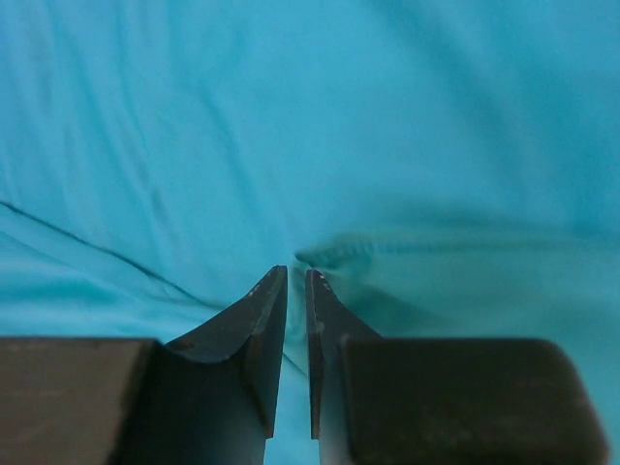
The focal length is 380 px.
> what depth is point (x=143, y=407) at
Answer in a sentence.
I'd estimate 3.5 centimeters.
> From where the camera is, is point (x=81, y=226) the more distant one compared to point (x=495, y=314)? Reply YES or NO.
YES.
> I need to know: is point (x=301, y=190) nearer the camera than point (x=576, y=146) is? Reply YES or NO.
NO.
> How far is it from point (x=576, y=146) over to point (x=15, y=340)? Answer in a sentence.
My estimate is 15.7 centimeters.
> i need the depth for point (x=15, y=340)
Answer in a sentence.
It's about 3.5 centimeters away.
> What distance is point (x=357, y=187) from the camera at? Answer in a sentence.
Point (x=357, y=187) sits about 16.1 centimeters away.
